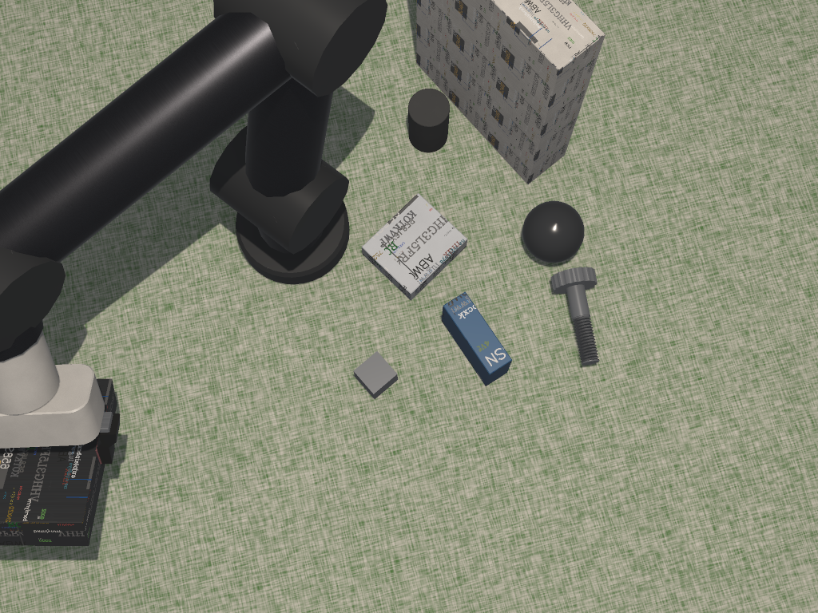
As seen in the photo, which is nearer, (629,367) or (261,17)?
(261,17)

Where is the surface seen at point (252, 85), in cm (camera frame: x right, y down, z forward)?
(-12.1, -17.0, 88.0)

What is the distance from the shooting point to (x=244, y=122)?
4.269 feet

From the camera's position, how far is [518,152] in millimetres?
1234

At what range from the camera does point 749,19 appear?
1331 mm

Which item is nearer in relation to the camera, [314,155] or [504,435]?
[314,155]

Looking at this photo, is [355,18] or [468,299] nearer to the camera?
[355,18]

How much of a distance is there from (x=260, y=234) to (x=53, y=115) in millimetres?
298

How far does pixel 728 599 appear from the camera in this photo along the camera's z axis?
1.167 metres

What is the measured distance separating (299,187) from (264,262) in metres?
0.172

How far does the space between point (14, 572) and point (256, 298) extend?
1.241 feet

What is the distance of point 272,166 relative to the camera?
103.5cm

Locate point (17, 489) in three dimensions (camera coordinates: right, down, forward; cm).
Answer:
(-35.3, 16.6, 103.1)

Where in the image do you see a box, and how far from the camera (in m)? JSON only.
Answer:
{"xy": [475, 338], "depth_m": 1.167}

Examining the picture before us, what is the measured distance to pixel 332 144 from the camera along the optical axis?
1.294 meters

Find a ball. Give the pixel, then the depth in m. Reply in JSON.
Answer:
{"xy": [553, 231], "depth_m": 1.199}

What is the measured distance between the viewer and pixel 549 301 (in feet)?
4.091

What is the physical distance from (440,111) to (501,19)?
20.3cm

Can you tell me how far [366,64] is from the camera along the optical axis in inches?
51.92
